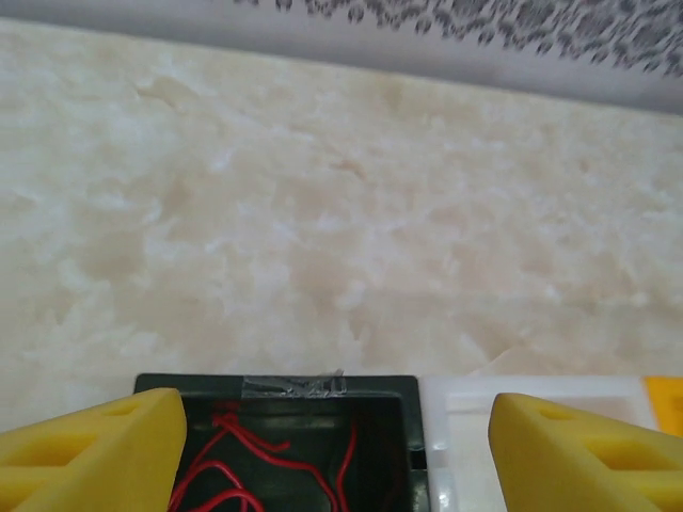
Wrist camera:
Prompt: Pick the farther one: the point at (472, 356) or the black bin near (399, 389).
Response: The point at (472, 356)

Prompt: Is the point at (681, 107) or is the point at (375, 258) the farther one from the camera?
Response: The point at (681, 107)

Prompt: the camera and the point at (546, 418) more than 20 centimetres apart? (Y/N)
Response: N

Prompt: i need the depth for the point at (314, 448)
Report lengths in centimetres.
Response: 23.7 centimetres

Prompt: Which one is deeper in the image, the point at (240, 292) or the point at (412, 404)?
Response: The point at (240, 292)

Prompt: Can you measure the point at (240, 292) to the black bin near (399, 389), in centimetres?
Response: 12.9 centimetres

